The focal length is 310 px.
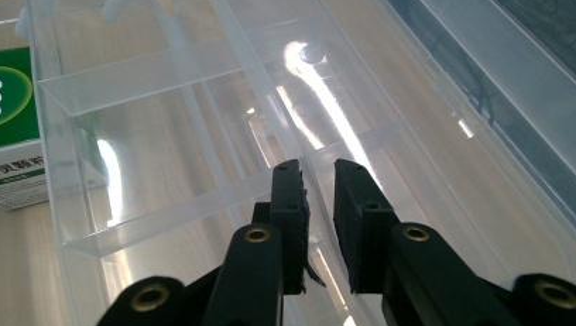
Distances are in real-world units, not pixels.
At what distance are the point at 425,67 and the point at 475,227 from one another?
7.60 inches

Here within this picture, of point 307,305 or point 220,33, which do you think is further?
point 220,33

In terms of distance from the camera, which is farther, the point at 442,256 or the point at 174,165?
the point at 174,165

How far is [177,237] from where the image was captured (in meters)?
0.252

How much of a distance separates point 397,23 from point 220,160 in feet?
0.953

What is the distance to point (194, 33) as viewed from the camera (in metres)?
0.352

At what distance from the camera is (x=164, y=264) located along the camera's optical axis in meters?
0.242

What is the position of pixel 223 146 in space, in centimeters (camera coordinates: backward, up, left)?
(-28.8, 1.6, 6.0)

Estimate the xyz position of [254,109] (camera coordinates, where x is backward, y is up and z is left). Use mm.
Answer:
(-303, 53, 32)

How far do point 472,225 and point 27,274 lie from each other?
36.8cm

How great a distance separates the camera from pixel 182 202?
0.857ft

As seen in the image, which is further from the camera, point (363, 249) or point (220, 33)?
point (220, 33)

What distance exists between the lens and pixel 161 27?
353mm

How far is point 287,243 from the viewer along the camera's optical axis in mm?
77

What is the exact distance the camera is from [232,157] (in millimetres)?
284

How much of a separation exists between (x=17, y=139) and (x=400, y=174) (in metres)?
0.295

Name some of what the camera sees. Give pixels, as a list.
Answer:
- thin inner divider (205, 199)

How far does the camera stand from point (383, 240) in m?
0.075
